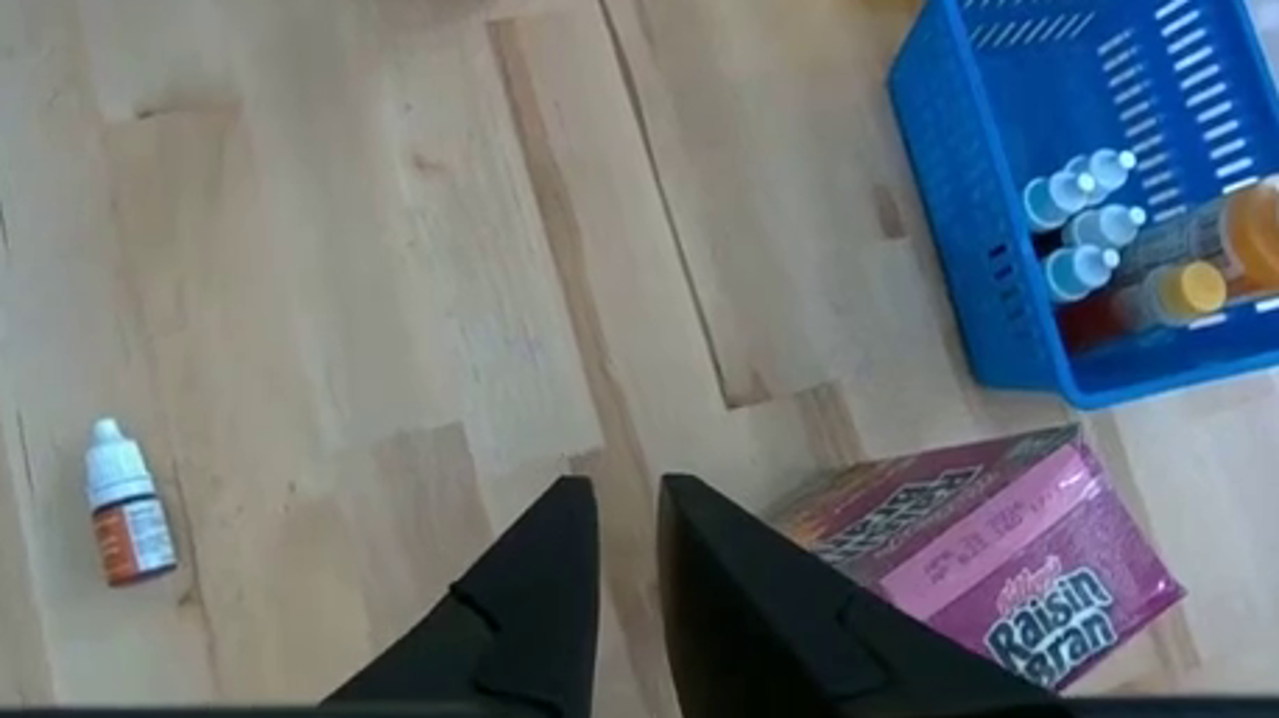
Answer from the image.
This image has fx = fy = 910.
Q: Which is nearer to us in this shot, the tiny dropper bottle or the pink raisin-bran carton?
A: pink raisin-bran carton
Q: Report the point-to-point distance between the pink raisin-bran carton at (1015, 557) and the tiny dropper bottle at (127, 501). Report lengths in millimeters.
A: 226
